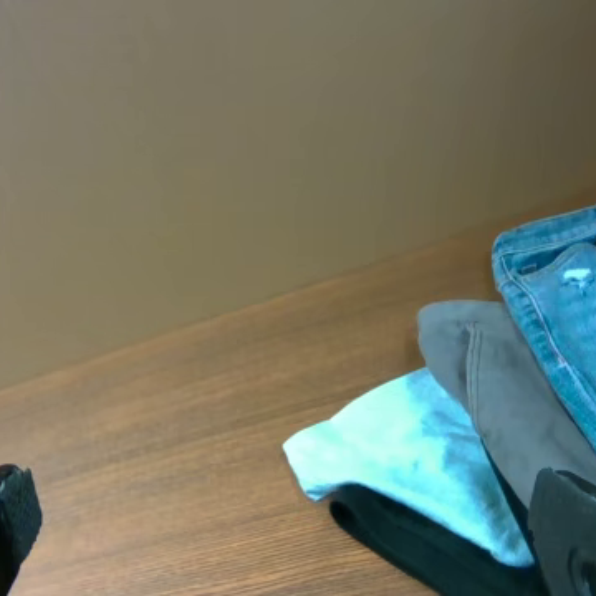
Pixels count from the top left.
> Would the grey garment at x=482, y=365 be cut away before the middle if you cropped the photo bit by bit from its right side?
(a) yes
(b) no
a
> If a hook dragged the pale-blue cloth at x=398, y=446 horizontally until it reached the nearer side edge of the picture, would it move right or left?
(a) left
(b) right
b
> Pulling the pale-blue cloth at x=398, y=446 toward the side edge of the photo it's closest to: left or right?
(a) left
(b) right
b
